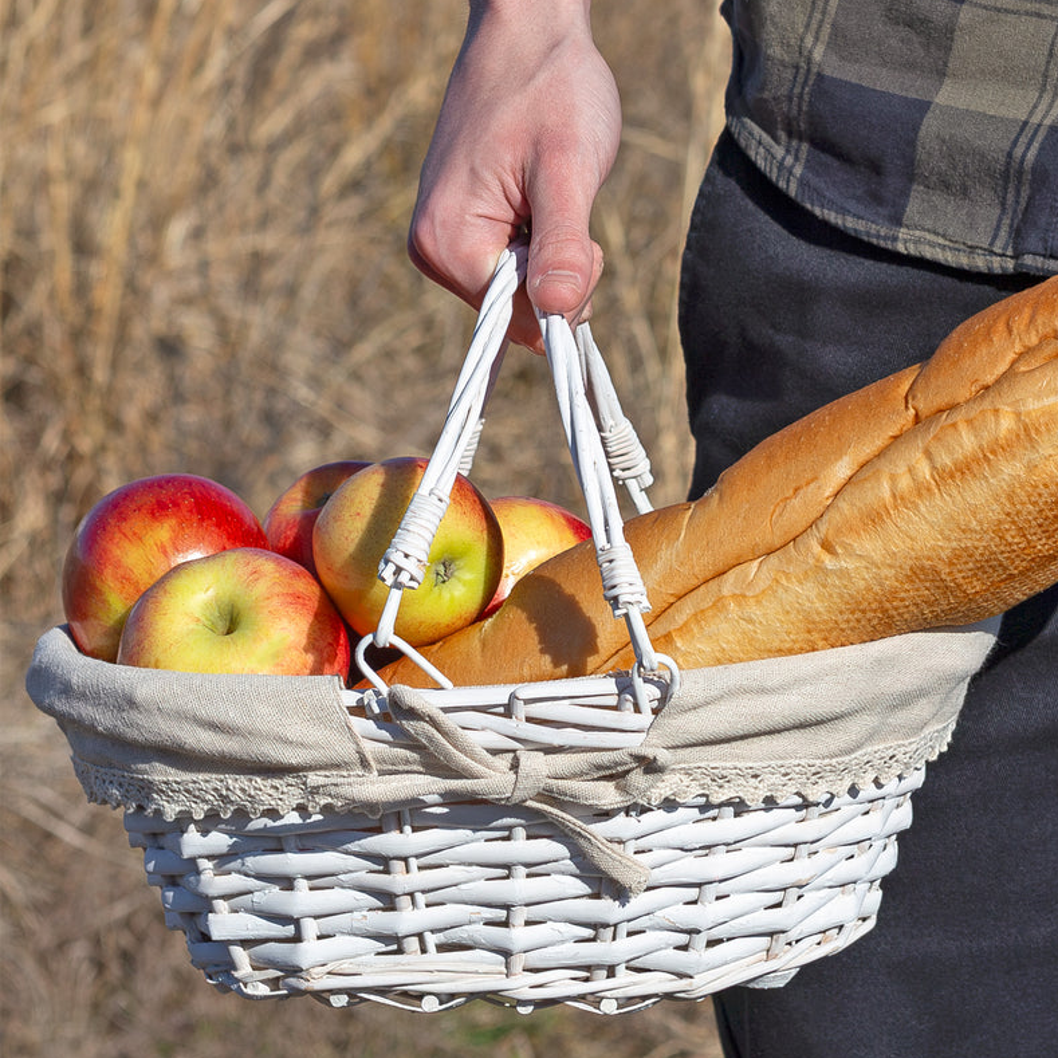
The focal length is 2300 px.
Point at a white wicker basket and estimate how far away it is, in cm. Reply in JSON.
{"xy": [511, 845], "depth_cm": 75.0}
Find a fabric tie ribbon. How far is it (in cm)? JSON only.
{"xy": [534, 781], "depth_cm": 72.0}
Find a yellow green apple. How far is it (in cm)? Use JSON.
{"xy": [236, 620], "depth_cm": 83.6}
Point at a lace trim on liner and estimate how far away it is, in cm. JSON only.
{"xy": [443, 794], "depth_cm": 72.8}
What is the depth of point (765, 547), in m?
0.803
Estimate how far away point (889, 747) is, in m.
0.775
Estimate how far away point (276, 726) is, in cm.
71.9
